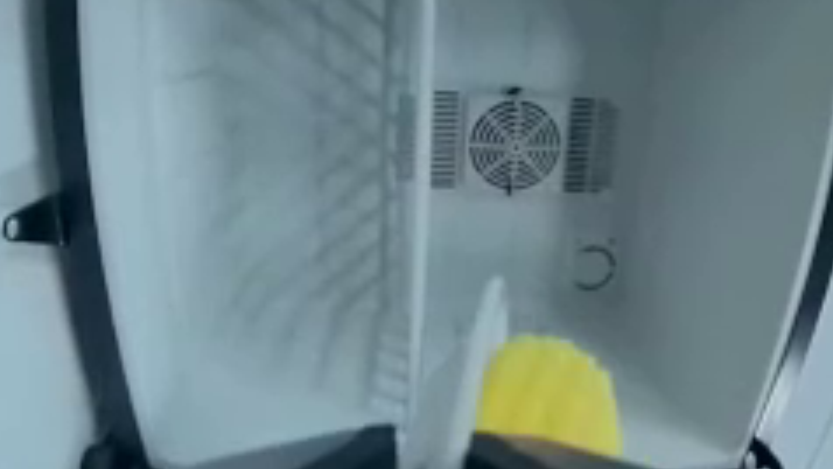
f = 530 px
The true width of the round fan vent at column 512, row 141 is 0.083 metres.
